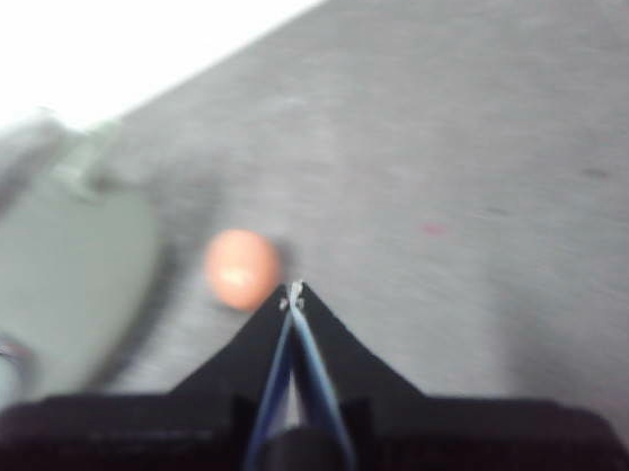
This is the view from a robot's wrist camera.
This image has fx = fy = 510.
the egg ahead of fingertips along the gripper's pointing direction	17 centimetres
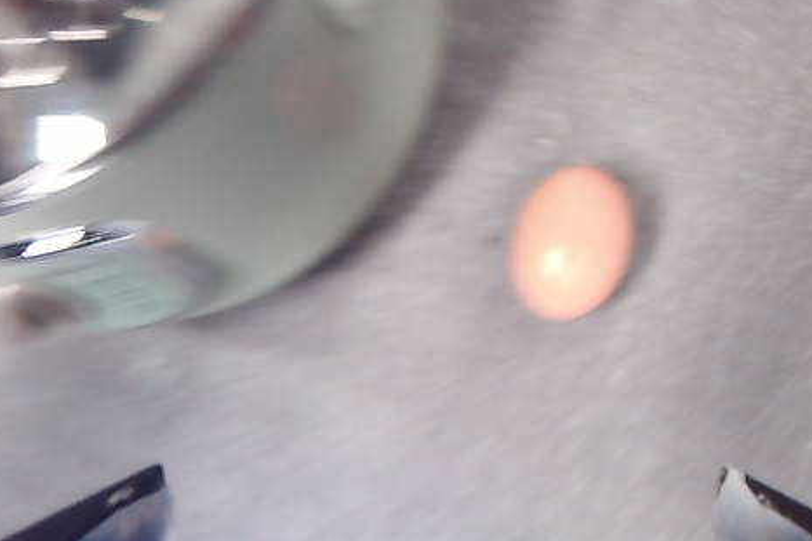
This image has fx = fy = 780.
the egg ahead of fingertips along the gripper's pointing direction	17 centimetres
